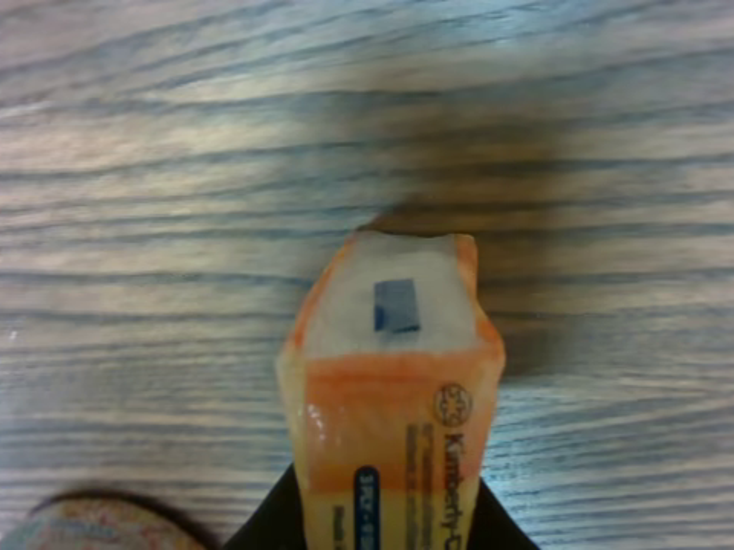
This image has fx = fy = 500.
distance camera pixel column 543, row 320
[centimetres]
About 9.8 cm.
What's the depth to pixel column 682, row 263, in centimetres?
About 9.1 cm.
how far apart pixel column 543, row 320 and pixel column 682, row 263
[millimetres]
About 28 mm.
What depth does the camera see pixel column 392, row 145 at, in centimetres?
About 9.3 cm.
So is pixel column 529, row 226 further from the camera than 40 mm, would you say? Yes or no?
Yes.
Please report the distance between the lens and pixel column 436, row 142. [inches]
About 3.6 in.
